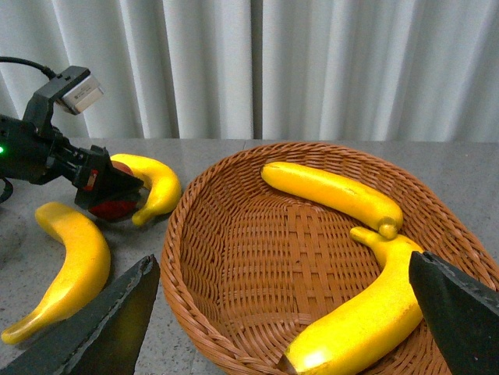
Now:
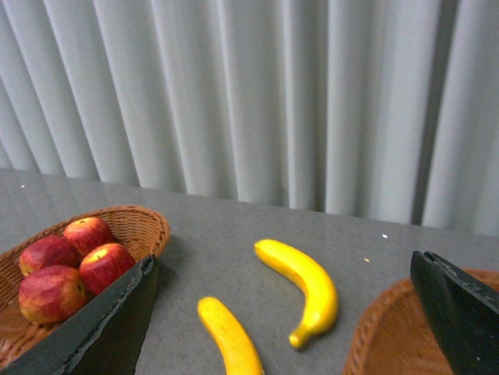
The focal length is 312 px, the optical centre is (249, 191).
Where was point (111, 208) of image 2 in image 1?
out of view
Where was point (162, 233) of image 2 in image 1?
out of view
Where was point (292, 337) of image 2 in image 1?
[135, 217]
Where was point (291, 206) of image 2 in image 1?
[144, 137]
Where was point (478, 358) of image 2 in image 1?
on the gripper
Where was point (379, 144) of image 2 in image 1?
[217, 67]
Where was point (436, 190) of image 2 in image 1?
[266, 106]
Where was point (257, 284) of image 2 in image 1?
hidden
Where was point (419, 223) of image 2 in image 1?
[258, 140]
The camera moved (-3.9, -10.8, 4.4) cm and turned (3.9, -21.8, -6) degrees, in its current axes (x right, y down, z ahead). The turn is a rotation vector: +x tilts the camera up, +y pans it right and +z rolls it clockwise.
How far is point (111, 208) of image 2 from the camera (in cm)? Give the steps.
Same point in image 1: out of view, so can't triangulate
Depth by eye ≈ 56.9 cm
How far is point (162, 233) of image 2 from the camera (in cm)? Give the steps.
Same point in image 1: out of view, so can't triangulate
Depth by eye ≈ 47.5 cm
